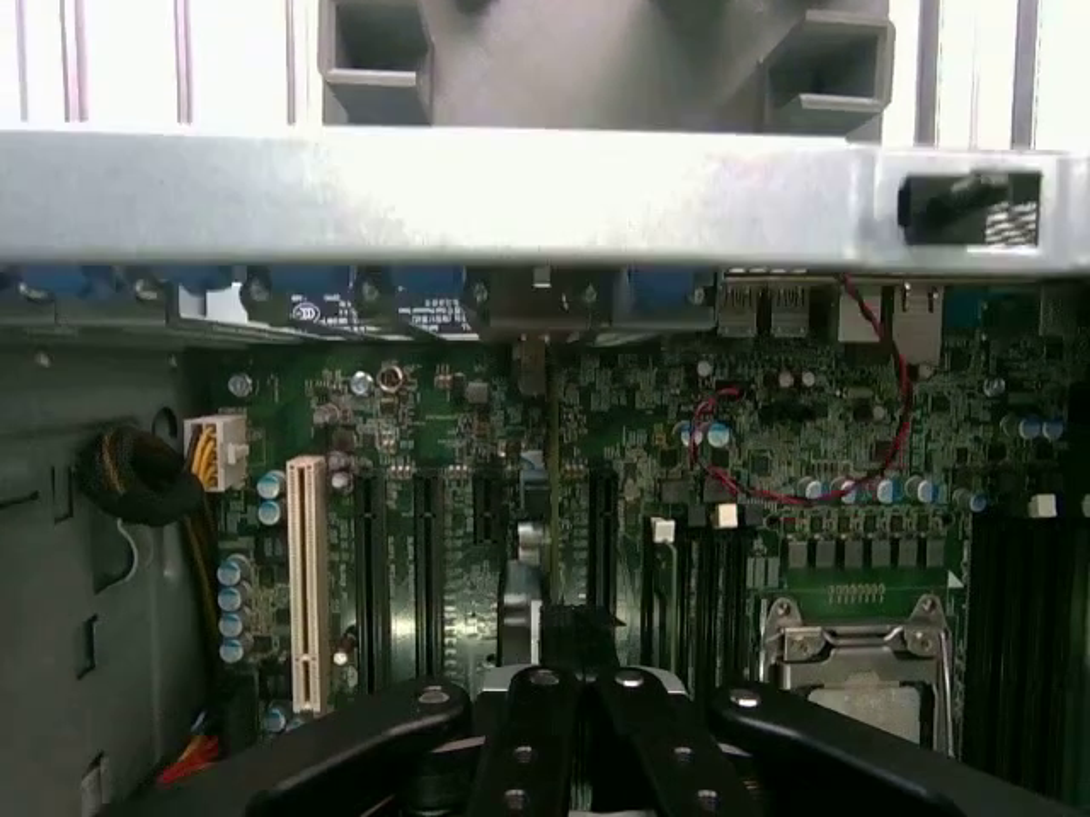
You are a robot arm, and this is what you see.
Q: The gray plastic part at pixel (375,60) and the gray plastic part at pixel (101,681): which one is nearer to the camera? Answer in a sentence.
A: The nearer one is the gray plastic part at pixel (101,681).
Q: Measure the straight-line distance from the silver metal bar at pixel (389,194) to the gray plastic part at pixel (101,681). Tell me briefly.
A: Just about 173 mm.
